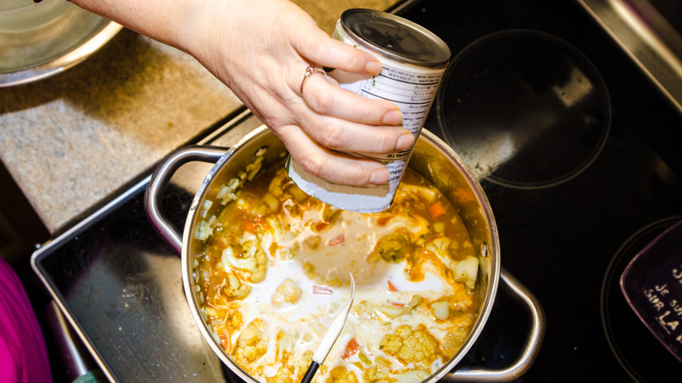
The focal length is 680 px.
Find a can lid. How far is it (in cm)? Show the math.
Location: (396, 37)
Endpoints: (341, 16), (449, 58)
Span in pixels = √((449 − 341)² + (58 − 16)²) = 116 px
True span ≈ 7.3 cm
Distance from the camera = focal length × true span ÷ span in pixels = 680 × 7.3 ÷ 116 = 42.8 cm
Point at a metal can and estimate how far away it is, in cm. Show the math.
Location: (393, 84)
Endpoints: (350, 210), (406, 19)
Span in pixels = √((406 − 350)² + (210 − 19)²) = 199 px
True span ≈ 12.3 cm
Distance from the camera = focal length × true span ÷ span in pixels = 680 × 12.3 ÷ 199 = 42.0 cm
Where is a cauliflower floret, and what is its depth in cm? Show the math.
Location: (411, 345)
Endpoints: (382, 340), (438, 351)
Span in pixels = √((438 − 382)² + (351 − 340)²) = 57 px
True span ≈ 4.6 cm
Distance from the camera = focal length × true span ÷ span in pixels = 680 × 4.6 ÷ 57 = 54.9 cm
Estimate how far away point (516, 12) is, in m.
0.641
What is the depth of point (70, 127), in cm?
60.5
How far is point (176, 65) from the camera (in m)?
0.613
